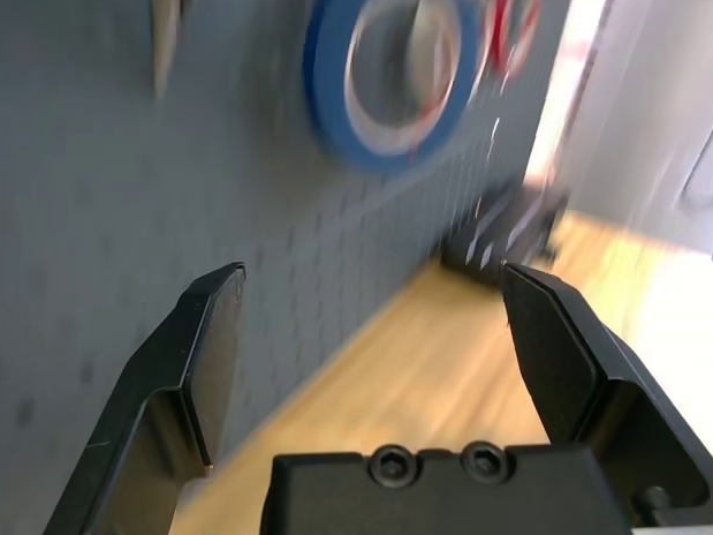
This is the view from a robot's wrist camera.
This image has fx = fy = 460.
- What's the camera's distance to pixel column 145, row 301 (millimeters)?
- Approximately 193 millimeters
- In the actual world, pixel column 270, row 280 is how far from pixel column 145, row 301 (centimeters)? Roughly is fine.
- Approximately 8 centimeters
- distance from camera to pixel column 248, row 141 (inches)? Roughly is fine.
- Approximately 8 inches
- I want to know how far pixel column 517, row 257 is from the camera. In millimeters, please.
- Approximately 440 millimeters
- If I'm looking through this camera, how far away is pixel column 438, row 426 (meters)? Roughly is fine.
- Approximately 0.33 meters
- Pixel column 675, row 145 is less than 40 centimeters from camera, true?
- No
